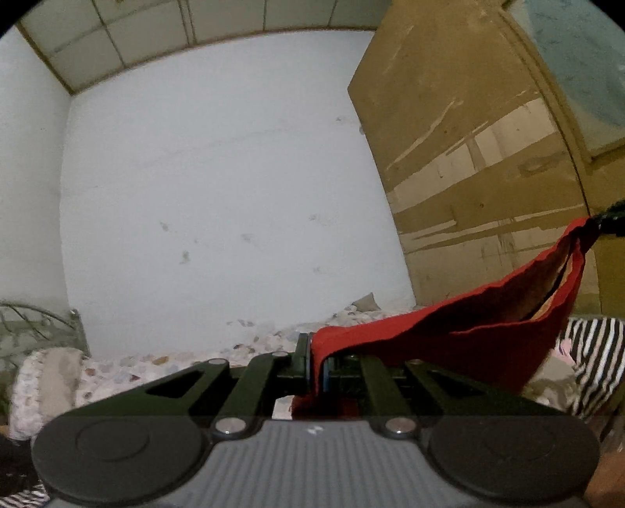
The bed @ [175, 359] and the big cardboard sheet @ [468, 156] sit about one hundred forty centimetres from each other.
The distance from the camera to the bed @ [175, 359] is eighty-eight centimetres.
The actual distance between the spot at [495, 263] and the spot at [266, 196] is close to one hundred thirty-five centimetres.
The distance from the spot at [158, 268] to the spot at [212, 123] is one hundred four centimetres.
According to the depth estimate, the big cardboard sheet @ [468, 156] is one hundred five centimetres from the camera.
